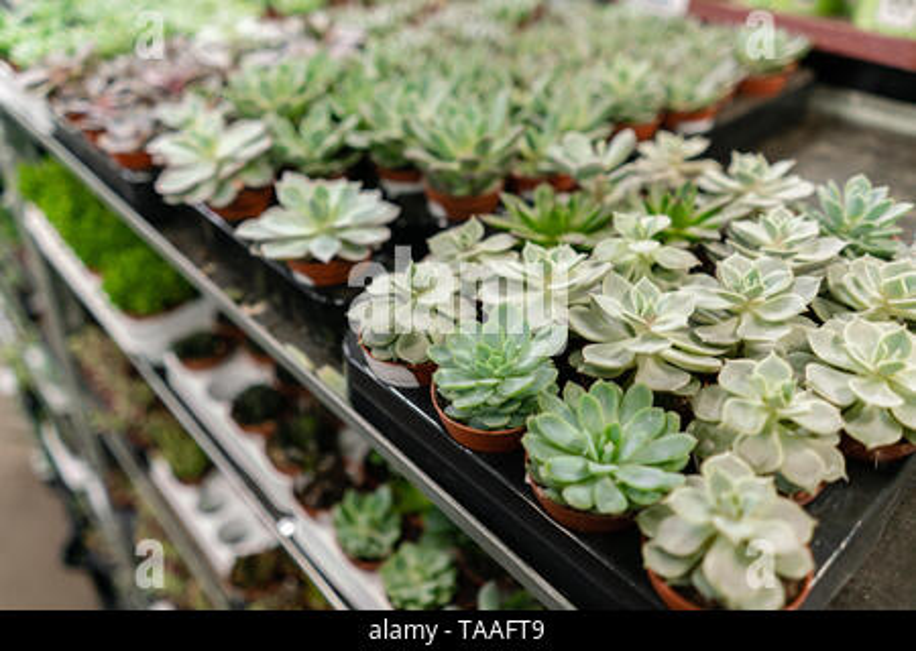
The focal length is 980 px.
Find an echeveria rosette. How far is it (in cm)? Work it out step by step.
Pixel: (727, 538)
Edge pixels: (640, 513), (813, 560)
Size in pixels = √((813 − 640)² + (560 − 513)²) = 179 px
Physical size ≈ 9.4 cm
Depth = focal length × physical size / size in pixels = 980 × 9.4 / 179 = 51.5 cm
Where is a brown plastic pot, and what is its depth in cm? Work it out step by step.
Pixel: (689, 605)
Edge pixels: (656, 593), (807, 597)
Size in pixels = √((807 − 656)² + (597 − 593)²) = 151 px
Physical size ≈ 8.1 cm
Depth = focal length × physical size / size in pixels = 980 × 8.1 / 151 = 52.6 cm
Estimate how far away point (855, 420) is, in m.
0.574
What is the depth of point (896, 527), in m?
0.631
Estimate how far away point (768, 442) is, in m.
0.547
